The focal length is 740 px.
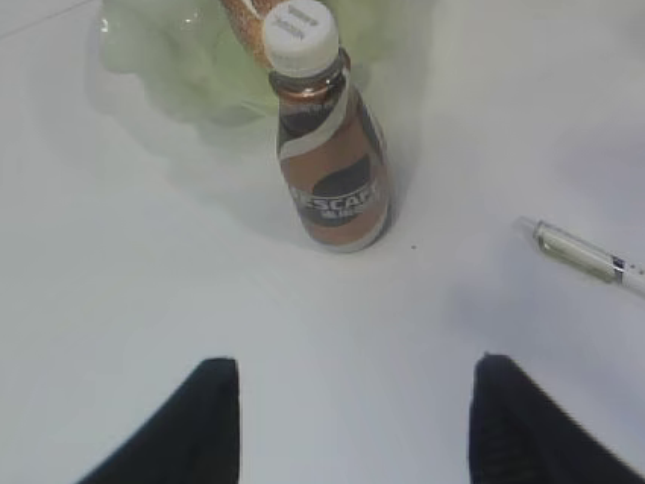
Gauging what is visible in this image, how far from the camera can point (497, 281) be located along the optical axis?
16.51 inches

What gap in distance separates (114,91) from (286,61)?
26.3 centimetres

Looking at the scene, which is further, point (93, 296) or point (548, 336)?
point (93, 296)

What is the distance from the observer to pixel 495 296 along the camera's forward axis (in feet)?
1.363

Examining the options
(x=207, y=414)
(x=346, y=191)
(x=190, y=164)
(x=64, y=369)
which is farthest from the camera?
(x=190, y=164)

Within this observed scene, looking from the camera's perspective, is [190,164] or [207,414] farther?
[190,164]

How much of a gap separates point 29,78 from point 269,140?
20.0 centimetres

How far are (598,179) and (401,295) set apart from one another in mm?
136

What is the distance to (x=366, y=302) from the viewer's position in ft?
1.402

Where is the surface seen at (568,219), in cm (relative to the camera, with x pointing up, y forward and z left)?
(1.3, 42.9, -14.2)

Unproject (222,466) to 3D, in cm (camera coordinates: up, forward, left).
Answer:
(-3.1, 10.6, 1.4)

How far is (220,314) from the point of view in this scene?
44.0cm

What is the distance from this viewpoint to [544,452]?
88 mm

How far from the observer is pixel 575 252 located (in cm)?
40.9

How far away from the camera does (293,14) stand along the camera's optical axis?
31.2cm

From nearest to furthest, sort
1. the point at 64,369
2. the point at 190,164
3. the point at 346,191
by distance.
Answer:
the point at 346,191 < the point at 64,369 < the point at 190,164

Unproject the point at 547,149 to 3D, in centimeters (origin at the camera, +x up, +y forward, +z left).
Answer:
(5.7, 45.3, -13.8)

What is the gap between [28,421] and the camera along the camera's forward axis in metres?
0.431

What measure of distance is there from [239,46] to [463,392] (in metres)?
0.286

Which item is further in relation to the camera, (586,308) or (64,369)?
(64,369)

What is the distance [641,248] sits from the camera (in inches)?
16.26

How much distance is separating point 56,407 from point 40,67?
265 mm

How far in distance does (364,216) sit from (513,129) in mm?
126
